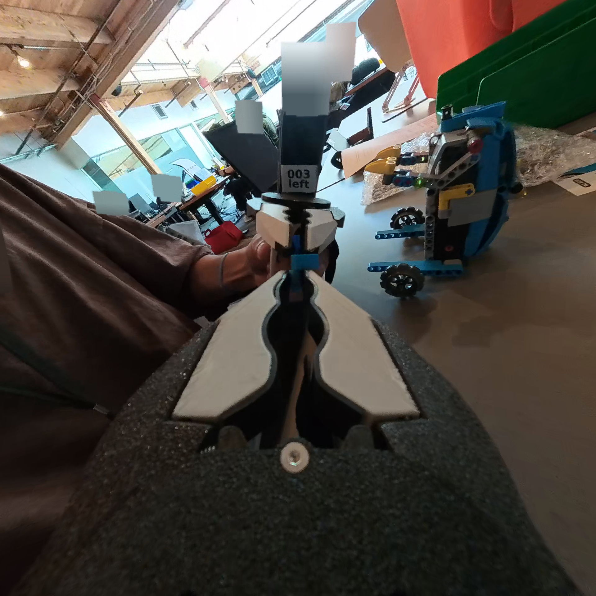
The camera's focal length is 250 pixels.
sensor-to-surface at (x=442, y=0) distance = 0.475 m
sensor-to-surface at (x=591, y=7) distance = 0.381 m
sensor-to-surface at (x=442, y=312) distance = 0.222 m
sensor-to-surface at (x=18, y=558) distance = 0.183 m
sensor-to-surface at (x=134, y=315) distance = 0.330 m
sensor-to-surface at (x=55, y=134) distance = 4.807 m
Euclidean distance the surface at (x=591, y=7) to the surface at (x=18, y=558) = 0.929 m
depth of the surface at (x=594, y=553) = 0.103 m
